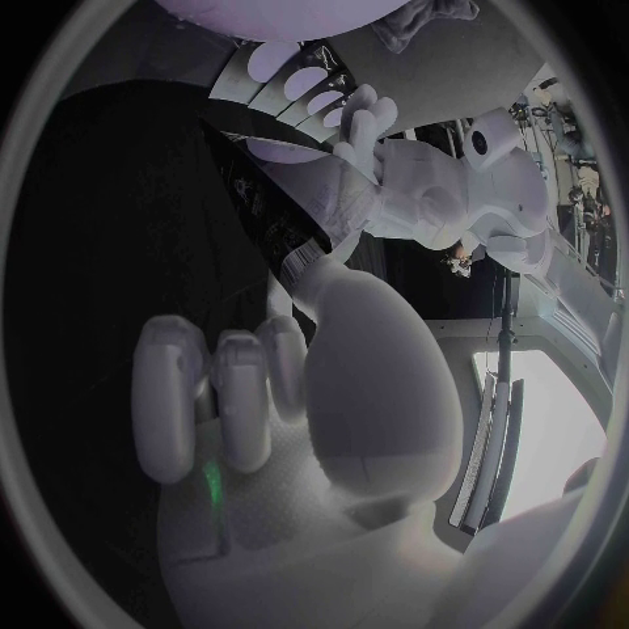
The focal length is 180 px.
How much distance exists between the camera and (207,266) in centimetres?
48.9

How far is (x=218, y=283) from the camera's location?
1.702 ft
